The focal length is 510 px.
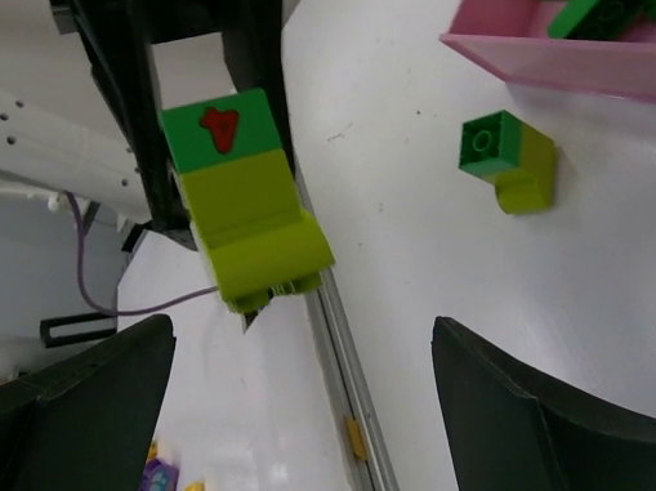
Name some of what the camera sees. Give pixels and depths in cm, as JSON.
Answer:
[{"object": "pink bin", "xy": [567, 56], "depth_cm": 27.8}]

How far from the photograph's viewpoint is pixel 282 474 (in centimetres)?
49.2

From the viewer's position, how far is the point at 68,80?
70.7cm

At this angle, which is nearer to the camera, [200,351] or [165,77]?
[200,351]

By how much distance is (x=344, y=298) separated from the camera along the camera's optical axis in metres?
0.483

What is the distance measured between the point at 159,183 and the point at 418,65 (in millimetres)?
374

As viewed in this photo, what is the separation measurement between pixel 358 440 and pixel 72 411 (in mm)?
372

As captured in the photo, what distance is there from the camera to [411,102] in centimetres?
46.8

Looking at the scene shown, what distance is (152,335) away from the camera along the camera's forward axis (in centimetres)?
12.9

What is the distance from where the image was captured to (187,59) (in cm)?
75.3

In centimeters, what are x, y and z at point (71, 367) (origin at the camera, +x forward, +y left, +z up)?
(9.8, 5.1, -2.4)

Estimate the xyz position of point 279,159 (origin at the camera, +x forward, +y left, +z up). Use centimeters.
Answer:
(15.2, 1.5, 2.6)

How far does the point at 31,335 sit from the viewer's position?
7.755ft

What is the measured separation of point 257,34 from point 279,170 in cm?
4.2

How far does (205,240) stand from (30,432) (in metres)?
0.075

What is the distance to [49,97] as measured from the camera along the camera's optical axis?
0.716 m

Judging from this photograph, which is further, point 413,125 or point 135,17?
point 413,125

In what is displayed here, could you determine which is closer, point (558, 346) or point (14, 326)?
point (558, 346)
